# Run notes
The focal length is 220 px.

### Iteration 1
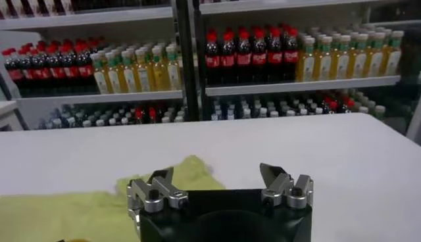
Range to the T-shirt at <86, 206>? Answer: about 0.331 meters

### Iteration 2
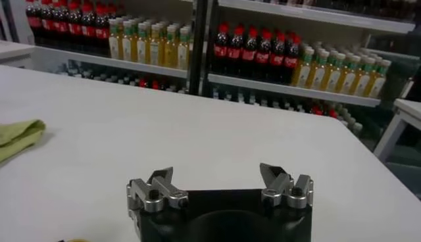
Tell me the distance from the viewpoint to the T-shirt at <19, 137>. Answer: about 0.369 meters
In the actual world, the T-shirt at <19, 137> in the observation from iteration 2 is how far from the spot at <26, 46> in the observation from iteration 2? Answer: about 0.793 meters

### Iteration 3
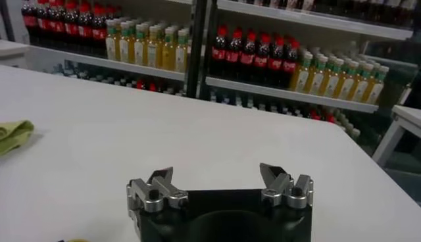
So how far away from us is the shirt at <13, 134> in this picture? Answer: about 0.355 meters
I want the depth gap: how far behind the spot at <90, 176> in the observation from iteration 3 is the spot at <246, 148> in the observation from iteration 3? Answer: about 0.130 meters
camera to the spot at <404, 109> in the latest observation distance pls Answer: about 0.919 meters
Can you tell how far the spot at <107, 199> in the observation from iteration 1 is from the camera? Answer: about 0.342 meters
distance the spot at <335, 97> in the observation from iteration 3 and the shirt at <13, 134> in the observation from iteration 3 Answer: about 1.226 meters
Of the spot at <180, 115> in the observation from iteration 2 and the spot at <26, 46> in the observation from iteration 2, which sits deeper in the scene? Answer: the spot at <26, 46> in the observation from iteration 2
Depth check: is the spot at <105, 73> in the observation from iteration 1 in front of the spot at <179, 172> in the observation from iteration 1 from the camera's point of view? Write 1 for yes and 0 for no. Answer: 0
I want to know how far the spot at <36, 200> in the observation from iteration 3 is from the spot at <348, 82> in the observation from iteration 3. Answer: about 1.232 meters
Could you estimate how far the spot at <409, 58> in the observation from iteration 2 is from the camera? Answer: about 0.970 meters
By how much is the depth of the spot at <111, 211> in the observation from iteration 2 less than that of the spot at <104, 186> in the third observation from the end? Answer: 0.088 meters
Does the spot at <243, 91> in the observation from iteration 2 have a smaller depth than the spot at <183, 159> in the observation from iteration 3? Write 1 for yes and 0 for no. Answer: 0
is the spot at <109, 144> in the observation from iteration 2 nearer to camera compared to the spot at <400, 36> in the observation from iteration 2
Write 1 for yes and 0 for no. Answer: 1
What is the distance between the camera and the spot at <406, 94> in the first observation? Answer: about 0.968 meters
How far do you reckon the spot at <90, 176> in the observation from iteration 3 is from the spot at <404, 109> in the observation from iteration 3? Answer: about 1.170 meters
